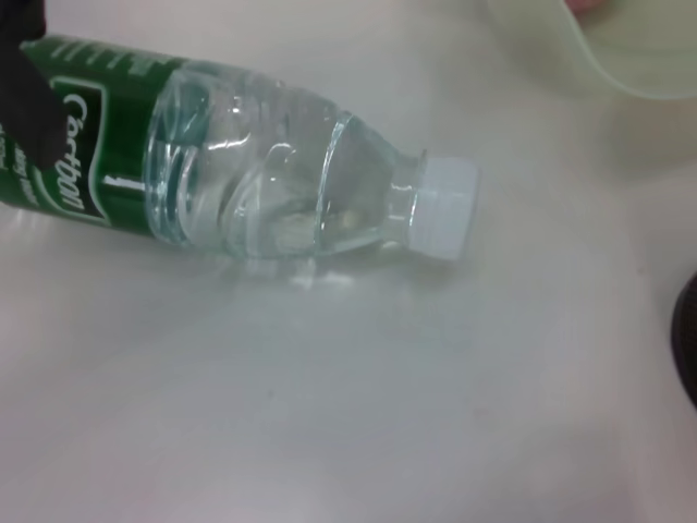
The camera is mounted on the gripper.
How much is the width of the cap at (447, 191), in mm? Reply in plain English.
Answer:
To grasp the cap at (447, 191), the gripper must open about 17 millimeters.
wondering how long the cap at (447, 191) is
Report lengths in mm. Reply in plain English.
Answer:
The true length of the cap at (447, 191), not its pixel size, is 31 millimeters.
